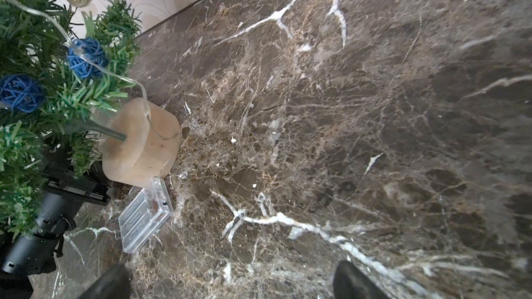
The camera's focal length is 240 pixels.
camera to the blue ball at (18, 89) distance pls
199 millimeters

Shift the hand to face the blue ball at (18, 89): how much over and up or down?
178 millimeters to the left, 33 millimeters up

